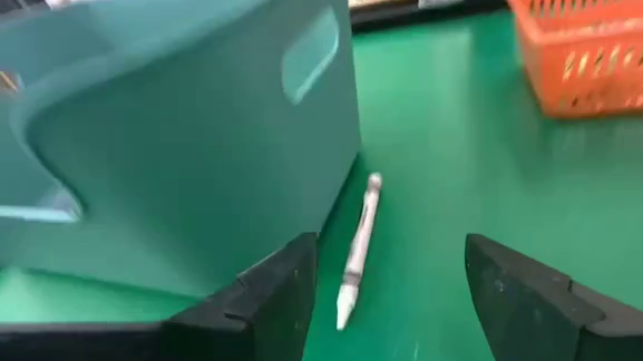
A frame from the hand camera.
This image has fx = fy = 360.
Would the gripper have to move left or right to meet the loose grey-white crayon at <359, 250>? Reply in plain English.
Hmm, left.
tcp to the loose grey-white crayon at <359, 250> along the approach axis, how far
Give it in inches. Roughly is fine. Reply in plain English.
The loose grey-white crayon at <359, 250>: 2 in.
